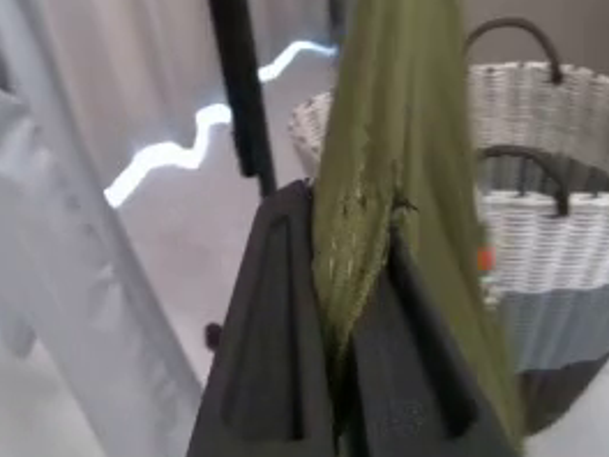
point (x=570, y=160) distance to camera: 43.8 inches
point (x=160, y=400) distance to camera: 28.4 inches
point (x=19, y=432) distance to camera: 47.6 inches
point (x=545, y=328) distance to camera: 37.8 inches
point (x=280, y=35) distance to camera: 78.7 inches
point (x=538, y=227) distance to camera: 33.5 inches
